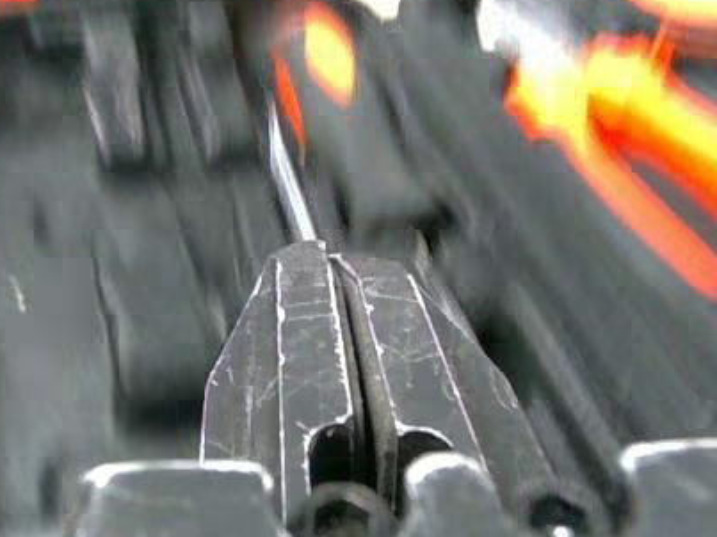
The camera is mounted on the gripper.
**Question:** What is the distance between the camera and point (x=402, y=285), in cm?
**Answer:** about 7.8 centimetres

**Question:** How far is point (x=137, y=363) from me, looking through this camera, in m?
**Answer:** about 0.133 metres

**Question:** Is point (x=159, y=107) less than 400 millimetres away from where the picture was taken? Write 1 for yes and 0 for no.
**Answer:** 1

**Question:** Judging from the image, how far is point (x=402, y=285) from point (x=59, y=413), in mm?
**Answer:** about 90 millimetres

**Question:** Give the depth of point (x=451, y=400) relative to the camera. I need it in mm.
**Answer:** about 64 millimetres

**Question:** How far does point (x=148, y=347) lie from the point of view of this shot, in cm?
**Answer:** about 13.5 centimetres

